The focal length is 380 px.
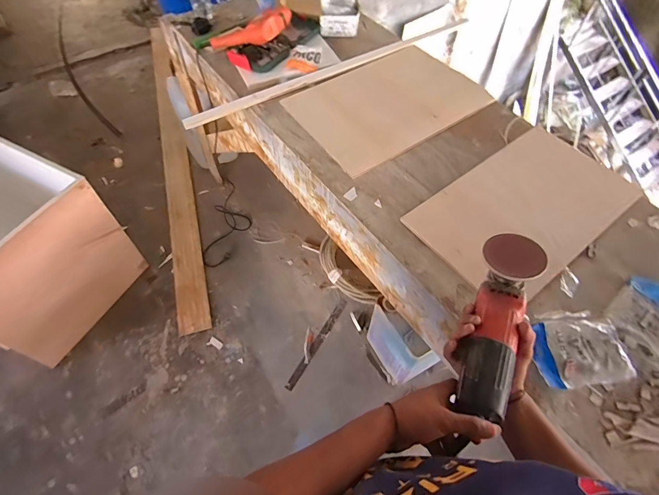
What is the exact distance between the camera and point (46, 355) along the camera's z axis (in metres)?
1.422

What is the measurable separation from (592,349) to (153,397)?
141.2 cm

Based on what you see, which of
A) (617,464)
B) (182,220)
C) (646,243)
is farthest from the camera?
(182,220)

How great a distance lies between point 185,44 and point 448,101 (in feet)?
3.017

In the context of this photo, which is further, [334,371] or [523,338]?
[334,371]

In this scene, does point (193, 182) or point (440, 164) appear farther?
point (193, 182)

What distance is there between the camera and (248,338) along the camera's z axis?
1.538 metres

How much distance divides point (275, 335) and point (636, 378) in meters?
1.173

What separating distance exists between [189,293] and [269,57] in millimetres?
988

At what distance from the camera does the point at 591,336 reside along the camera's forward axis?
690mm

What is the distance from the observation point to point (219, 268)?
1681 mm

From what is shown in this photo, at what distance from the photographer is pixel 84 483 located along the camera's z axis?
1.291 metres

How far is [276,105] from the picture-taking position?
1.074 meters

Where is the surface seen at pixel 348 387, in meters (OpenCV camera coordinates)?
(0.073, 0.523, 1.417)

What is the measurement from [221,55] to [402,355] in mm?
1125

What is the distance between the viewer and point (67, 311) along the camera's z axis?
139.8cm

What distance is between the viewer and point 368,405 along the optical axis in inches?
53.91

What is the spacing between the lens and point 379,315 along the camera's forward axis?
1295 mm

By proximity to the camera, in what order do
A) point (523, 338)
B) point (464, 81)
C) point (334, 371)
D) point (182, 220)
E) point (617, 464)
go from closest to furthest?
point (523, 338) < point (617, 464) < point (464, 81) < point (334, 371) < point (182, 220)

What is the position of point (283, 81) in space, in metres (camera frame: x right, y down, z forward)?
(-0.135, -0.487, 1.105)

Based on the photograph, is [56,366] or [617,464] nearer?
[617,464]

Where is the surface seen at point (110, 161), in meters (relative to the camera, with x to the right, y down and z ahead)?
(-1.205, -0.477, 2.096)

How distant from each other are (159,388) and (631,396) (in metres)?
1.440
